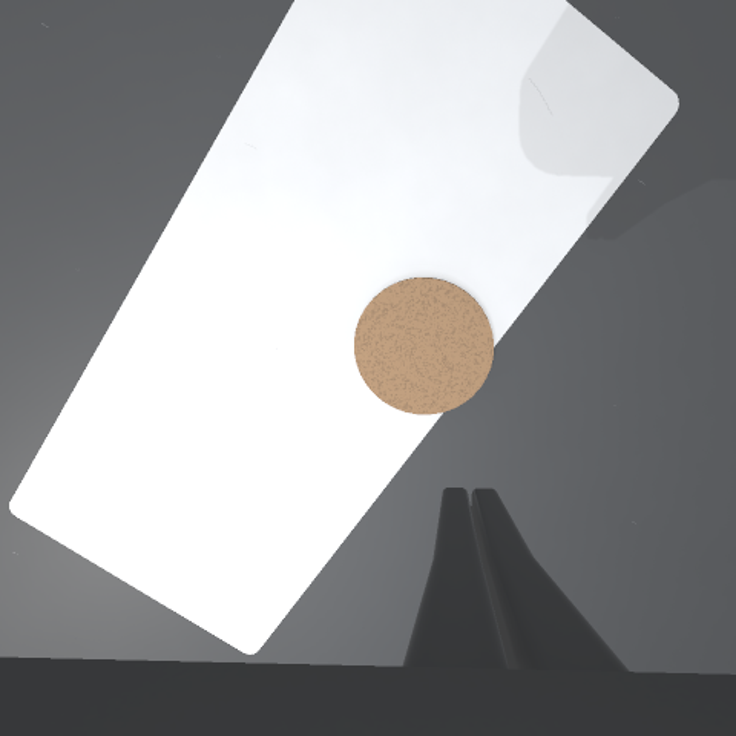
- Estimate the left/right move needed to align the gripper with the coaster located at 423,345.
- 1.8 cm to the left
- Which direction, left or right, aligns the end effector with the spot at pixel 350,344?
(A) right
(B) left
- B
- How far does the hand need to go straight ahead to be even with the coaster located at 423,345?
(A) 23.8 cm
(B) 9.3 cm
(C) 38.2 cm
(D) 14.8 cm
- A
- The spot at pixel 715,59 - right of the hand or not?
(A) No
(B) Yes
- B
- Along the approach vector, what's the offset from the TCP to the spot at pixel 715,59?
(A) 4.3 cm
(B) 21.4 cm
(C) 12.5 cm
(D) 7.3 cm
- B
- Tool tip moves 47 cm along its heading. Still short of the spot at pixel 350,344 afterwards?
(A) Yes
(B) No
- B
